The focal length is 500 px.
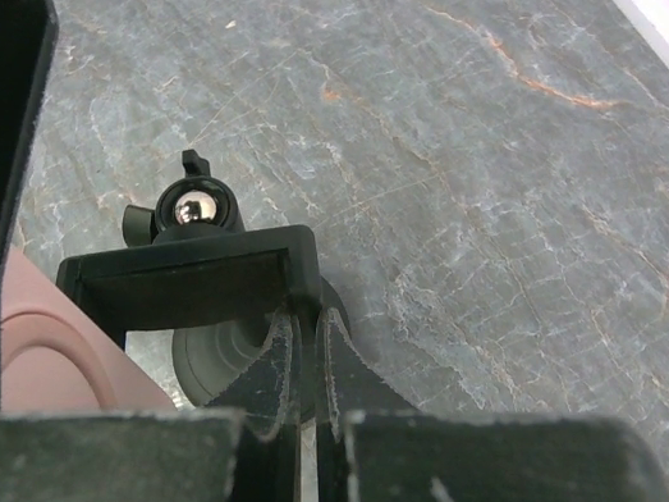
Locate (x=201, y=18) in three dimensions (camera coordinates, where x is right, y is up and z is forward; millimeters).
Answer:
(-123, 214, 456)

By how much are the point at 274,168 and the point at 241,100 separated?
0.076 metres

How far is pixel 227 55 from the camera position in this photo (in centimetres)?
43.4

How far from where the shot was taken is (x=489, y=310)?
32.5cm

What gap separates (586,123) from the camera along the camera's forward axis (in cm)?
38.5

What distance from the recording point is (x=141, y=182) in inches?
14.94

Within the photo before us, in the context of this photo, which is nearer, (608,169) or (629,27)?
(608,169)

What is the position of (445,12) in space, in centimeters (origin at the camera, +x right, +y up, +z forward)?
(9.8, 21.1, 44.5)

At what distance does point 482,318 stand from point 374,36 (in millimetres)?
263

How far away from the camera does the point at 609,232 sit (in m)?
0.345

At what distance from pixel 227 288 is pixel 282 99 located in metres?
0.300

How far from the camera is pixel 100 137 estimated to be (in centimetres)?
40.1

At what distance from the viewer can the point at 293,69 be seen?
1.388ft

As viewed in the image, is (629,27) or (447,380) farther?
(629,27)

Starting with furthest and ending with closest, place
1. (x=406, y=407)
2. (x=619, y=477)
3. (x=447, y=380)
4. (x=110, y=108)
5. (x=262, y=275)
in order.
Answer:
(x=110, y=108) → (x=447, y=380) → (x=262, y=275) → (x=406, y=407) → (x=619, y=477)

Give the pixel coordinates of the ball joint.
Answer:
(187, 209)

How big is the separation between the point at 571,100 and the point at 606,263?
0.140 m

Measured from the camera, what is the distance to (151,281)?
0.136 meters
